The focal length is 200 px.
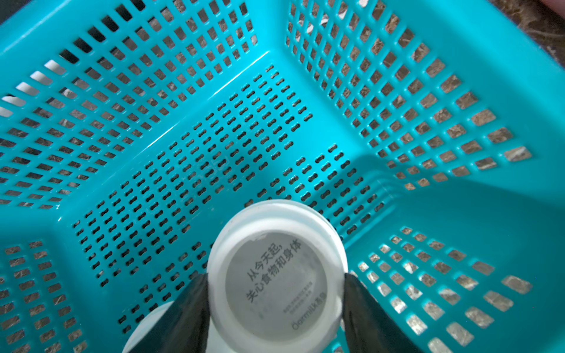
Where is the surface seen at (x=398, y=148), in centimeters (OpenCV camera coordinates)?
(8.9, -1.5, 14.6)

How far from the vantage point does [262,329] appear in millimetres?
93

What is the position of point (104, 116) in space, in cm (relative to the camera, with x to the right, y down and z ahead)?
(-14.5, -4.3, 16.6)

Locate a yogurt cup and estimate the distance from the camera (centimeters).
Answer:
[275,244], 10.0 centimeters

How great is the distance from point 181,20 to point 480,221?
8.85 inches

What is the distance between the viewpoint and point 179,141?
199 mm

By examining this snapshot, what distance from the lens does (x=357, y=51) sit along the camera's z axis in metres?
0.145

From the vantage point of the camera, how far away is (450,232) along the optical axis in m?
0.122

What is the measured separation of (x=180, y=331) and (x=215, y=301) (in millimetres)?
23

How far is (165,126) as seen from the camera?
19.4 cm

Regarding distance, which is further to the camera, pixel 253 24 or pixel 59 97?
pixel 253 24

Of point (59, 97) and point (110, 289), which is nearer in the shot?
point (59, 97)

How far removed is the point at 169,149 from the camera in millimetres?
200

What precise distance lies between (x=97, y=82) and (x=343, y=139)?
7.65 inches

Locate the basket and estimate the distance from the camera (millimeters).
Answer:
(398, 92), 121 millimeters

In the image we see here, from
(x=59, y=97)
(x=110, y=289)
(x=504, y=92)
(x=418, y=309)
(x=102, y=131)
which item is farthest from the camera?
(x=110, y=289)

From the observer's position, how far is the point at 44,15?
10.4cm

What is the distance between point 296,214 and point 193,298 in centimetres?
5.3

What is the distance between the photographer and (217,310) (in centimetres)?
8.8
